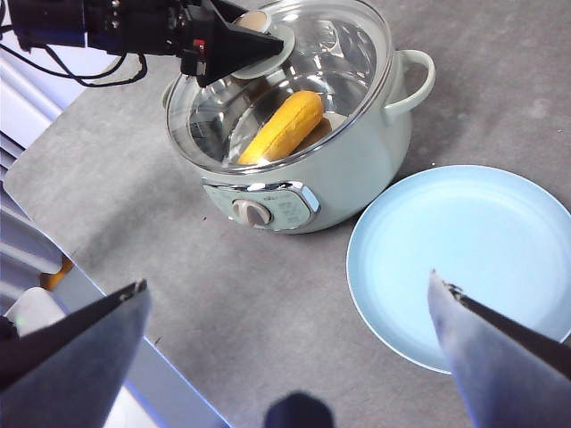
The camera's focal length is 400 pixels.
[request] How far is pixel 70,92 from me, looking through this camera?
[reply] 138.2 centimetres
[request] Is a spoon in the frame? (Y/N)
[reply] N
